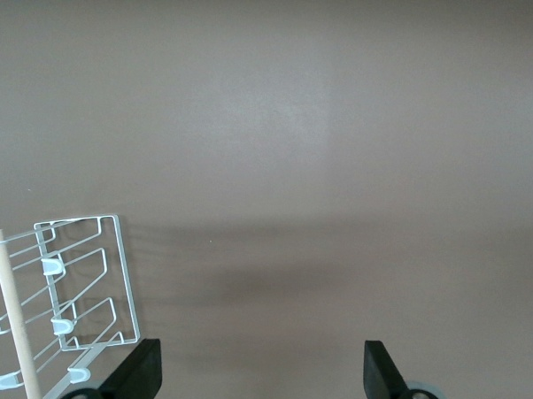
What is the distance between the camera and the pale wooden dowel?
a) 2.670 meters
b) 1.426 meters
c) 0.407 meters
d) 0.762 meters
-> c
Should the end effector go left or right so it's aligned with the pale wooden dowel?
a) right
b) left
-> b
